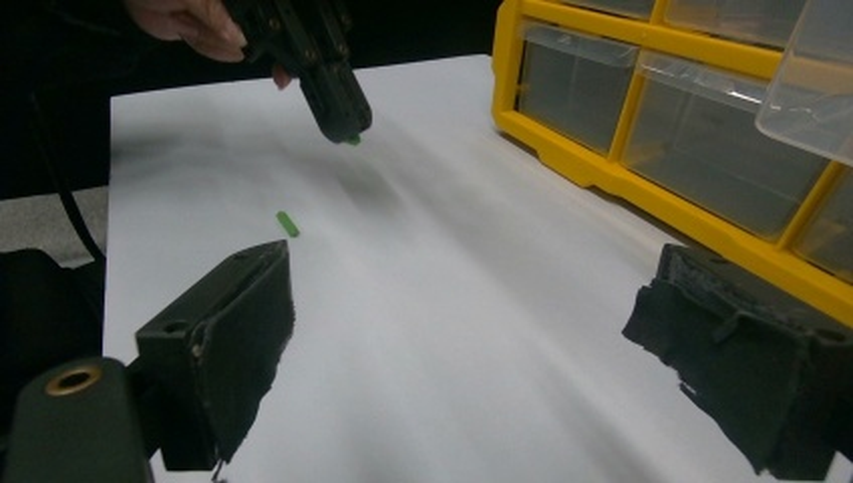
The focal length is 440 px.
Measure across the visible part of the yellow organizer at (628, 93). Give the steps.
Real span ≈ 10.9 cm
Opposite edges: (652, 211), (740, 43)
Span in the image = √((740 - 652)² + (211 - 43)²) = 190 px
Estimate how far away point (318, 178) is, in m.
0.346
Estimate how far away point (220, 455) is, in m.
0.070
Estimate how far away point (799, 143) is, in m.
0.140
